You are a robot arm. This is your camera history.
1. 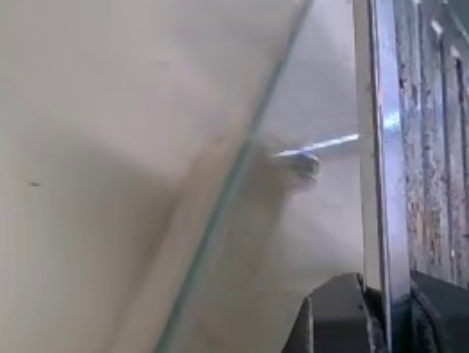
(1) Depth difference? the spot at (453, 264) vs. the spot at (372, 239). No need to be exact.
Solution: about 6 cm
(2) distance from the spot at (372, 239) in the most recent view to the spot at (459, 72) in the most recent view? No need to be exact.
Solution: about 9 cm
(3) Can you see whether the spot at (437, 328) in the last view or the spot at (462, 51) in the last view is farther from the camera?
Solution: the spot at (462, 51) in the last view
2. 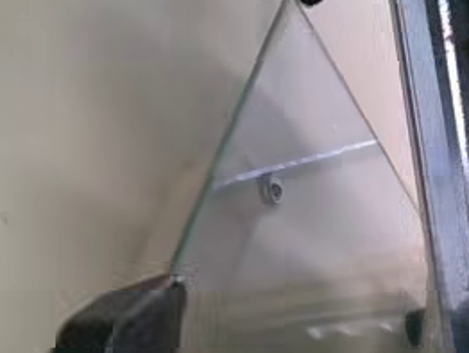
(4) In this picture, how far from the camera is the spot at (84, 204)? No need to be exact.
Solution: about 20 cm
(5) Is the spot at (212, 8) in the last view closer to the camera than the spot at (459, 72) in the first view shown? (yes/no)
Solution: no
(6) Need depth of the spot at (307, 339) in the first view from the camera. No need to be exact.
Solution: about 7 cm
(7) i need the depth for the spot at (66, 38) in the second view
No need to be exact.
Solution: about 21 cm
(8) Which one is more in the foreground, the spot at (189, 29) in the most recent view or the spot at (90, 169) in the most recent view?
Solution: the spot at (90, 169) in the most recent view
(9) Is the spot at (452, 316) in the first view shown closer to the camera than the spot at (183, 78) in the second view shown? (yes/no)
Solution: yes
